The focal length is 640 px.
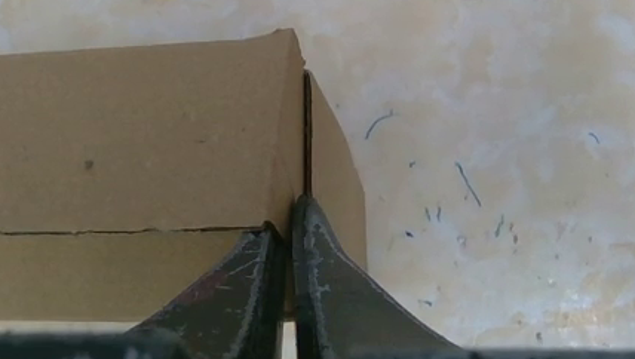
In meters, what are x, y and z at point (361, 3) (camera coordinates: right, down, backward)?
(0.024, -0.097, -0.347)

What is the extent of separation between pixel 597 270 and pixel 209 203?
24.0cm

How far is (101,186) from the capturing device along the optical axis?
138mm

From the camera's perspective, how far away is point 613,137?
0.318m

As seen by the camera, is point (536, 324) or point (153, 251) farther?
point (536, 324)

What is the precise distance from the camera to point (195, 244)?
0.436ft

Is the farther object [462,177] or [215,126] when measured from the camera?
[462,177]

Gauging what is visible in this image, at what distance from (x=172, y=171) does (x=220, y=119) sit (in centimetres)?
1.6

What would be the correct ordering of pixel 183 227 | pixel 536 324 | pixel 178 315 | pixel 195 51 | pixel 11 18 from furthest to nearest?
1. pixel 11 18
2. pixel 536 324
3. pixel 195 51
4. pixel 183 227
5. pixel 178 315

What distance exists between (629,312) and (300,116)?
0.748 feet

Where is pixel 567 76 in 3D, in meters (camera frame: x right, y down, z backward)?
(0.127, -0.053, -0.325)

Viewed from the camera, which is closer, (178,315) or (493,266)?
(178,315)

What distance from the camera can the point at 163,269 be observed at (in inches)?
5.54

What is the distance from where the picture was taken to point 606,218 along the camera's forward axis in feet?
1.029

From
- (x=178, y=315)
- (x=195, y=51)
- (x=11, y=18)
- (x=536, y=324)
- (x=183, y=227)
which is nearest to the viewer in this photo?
(x=178, y=315)

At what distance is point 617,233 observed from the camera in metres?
0.312

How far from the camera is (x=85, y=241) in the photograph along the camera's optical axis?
137mm

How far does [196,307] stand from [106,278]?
66 millimetres

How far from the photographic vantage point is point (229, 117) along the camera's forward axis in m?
0.141

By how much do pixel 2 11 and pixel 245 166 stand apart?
1.044 ft

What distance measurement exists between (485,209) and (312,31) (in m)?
0.132

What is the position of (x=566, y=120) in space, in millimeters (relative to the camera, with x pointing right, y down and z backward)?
(125, -30, -322)

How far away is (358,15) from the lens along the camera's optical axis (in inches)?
13.61
